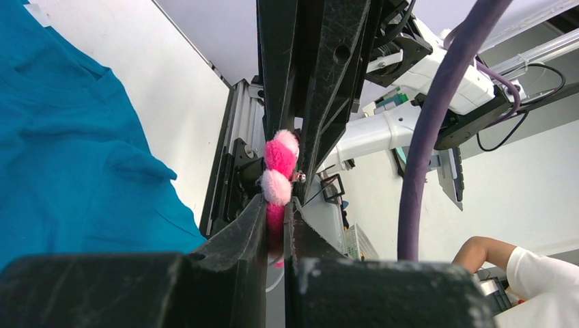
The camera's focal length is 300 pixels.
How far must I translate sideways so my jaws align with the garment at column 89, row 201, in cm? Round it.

Should be 19 centimetres left.

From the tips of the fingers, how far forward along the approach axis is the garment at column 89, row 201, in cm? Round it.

The garment at column 89, row 201 is 8 centimetres ahead.

